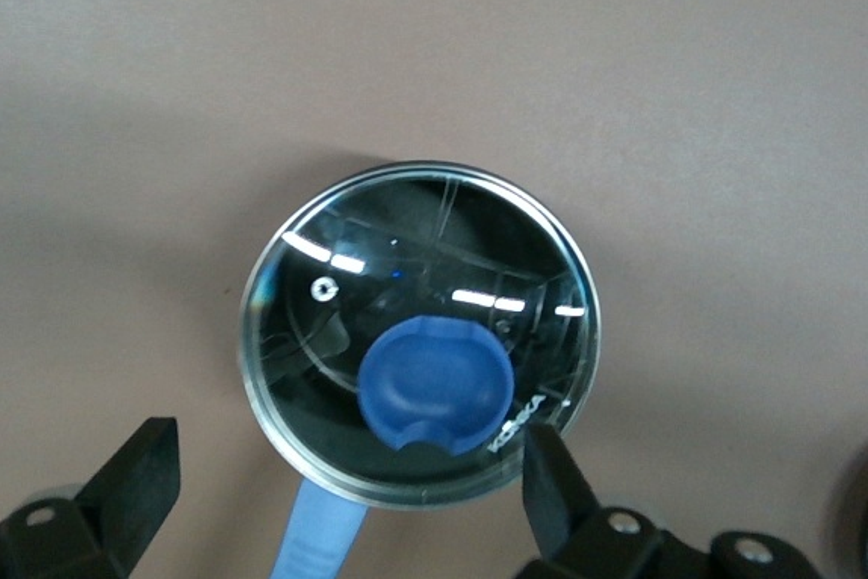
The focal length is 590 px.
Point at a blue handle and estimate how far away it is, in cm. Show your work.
Pixel: (316, 546)
Opposite edges: (284, 534), (347, 556)
Apparent span = sqrt((347 - 284)^2 + (556 - 534)^2) = 67 px
True span: about 3.3 cm
Depth = focal length * true span / apparent span = 590 * 3.3 / 67 = 29.1 cm
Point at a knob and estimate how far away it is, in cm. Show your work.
Pixel: (433, 387)
Opposite edges: (357, 377), (513, 392)
Apparent span = sqrt((513 - 357)^2 + (392 - 377)^2) = 157 px
True span: about 6.0 cm
Depth = focal length * true span / apparent span = 590 * 6.0 / 157 = 22.5 cm
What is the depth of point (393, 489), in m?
0.279
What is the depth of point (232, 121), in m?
0.336
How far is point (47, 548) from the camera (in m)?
0.097
